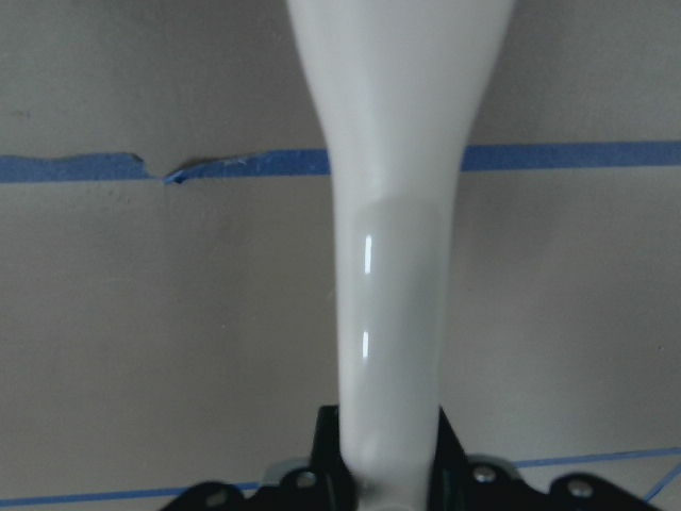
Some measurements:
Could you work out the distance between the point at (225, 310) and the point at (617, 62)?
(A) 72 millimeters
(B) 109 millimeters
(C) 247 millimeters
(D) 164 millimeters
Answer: (D) 164 millimeters
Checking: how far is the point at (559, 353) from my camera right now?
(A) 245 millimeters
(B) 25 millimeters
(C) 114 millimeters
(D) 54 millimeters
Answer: (A) 245 millimeters
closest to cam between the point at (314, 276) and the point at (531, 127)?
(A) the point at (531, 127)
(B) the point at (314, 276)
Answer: (A) the point at (531, 127)
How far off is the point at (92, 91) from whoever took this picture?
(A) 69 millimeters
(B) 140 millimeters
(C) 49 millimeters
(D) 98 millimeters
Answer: (B) 140 millimeters
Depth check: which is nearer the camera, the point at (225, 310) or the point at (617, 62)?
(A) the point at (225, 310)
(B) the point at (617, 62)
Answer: (B) the point at (617, 62)
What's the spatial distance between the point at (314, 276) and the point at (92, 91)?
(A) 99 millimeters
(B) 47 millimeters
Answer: (A) 99 millimeters
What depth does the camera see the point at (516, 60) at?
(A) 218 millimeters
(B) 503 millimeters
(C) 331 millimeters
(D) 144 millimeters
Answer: (D) 144 millimeters
